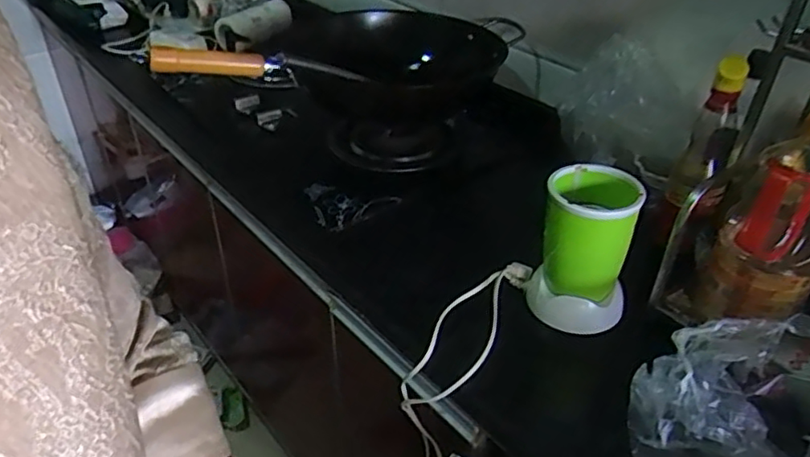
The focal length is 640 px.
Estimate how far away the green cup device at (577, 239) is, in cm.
74.1
